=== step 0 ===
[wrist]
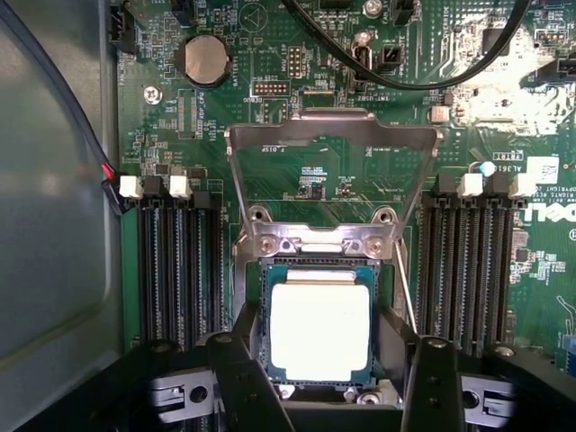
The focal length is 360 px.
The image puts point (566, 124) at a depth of 15 centimeters.
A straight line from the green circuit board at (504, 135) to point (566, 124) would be 3 centimeters long.
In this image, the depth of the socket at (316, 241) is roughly 15 centimeters.
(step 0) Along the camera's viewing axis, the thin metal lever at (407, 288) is 16 centimeters out.
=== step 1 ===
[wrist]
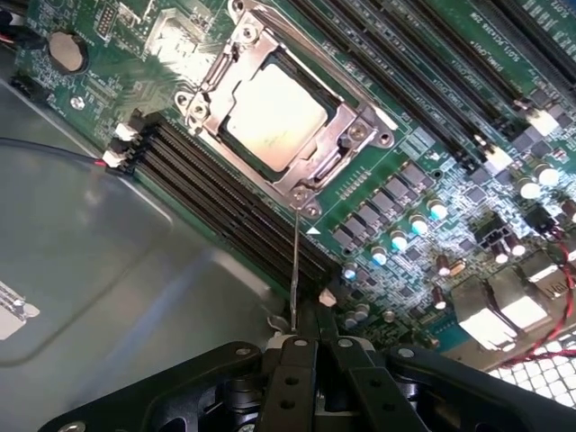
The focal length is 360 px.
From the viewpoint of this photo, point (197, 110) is 19 centimeters away.
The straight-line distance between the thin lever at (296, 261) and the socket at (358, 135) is 8 centimeters.
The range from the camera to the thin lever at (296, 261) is 22 centimeters.
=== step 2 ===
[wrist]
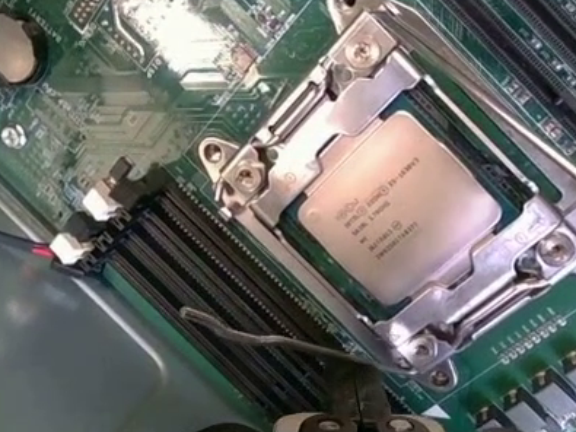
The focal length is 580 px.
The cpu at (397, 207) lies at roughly 15 centimeters from the camera.
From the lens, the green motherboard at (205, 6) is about 16 centimeters away.
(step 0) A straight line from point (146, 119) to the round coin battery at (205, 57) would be 4 centimeters long.
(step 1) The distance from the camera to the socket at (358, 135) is 18 centimeters.
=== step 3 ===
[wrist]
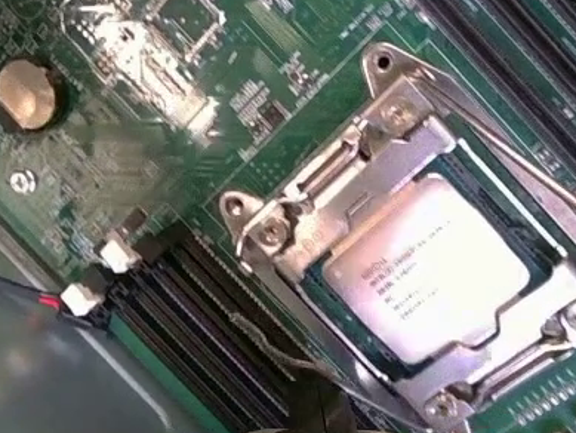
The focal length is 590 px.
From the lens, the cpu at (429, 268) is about 16 centimeters away.
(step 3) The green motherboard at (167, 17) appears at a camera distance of 16 centimeters.
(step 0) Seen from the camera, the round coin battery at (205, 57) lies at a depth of 15 centimeters.
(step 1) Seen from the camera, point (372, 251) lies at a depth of 20 centimeters.
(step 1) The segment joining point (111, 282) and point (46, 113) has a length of 12 centimeters.
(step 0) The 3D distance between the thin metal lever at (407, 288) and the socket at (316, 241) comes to 5 centimeters.
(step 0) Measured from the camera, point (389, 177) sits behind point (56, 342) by 3 centimeters.
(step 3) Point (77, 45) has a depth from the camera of 17 centimeters.
